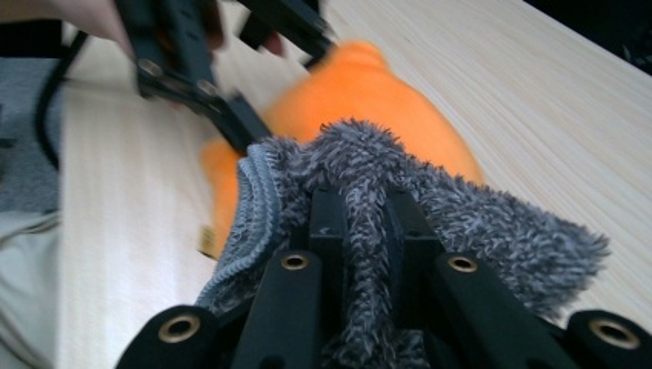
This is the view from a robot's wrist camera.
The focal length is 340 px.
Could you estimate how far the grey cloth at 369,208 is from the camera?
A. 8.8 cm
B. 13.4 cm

A. 8.8 cm

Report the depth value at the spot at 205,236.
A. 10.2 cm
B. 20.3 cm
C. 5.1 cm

B. 20.3 cm

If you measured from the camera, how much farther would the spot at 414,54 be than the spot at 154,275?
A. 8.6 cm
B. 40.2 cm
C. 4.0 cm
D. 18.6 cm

D. 18.6 cm

